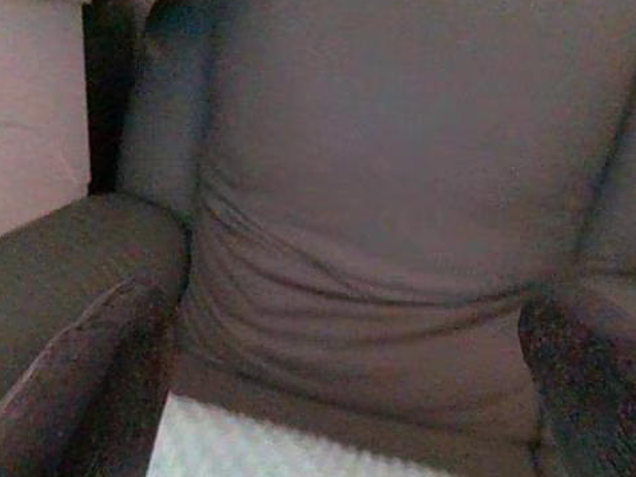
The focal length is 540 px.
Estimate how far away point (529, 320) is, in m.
0.101
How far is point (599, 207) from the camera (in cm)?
64.5
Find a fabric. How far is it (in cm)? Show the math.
Location: (402, 163)
Opposite edges: (209, 126), (584, 213)
Apparent span = √((584 − 209)² + (213 − 126)²) = 385 px
Physical span ≈ 48.4 cm
Distance from the camera = focal length × physical span ÷ apparent span = 540 × 48.4 ÷ 385 = 67.9 cm
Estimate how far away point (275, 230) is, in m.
0.687
